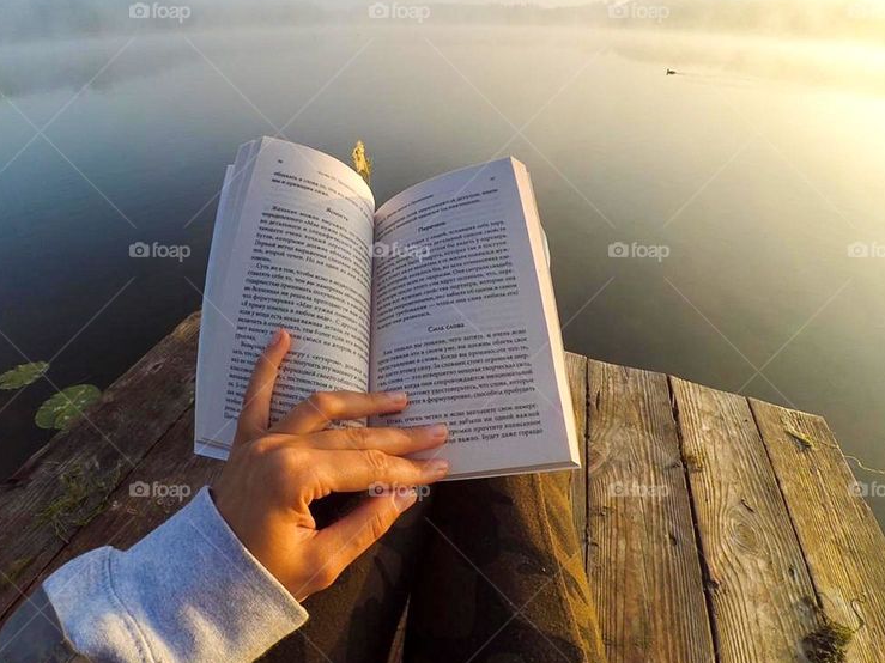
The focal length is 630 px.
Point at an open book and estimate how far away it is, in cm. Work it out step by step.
Location: (389, 303)
Edge pixels: (213, 238), (565, 375)
Size in the image = √((565 − 213)² + (375 − 238)²) = 378 px
Actual size ≈ 23.1 cm
Distance = focal length × actual size ÷ size in the image = 630 × 23.1 ÷ 378 = 38.5 cm
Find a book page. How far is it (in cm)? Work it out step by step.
Location: (472, 322)
Edge pixels: (441, 176), (505, 473)
Size in the image = √((505 − 441)² + (473 − 176)²) = 304 px
Actual size ≈ 18.4 cm
Distance = focal length × actual size ÷ size in the image = 630 × 18.4 ÷ 304 = 38.1 cm
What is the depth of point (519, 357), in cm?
36.4
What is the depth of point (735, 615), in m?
0.443
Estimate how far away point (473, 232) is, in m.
0.411
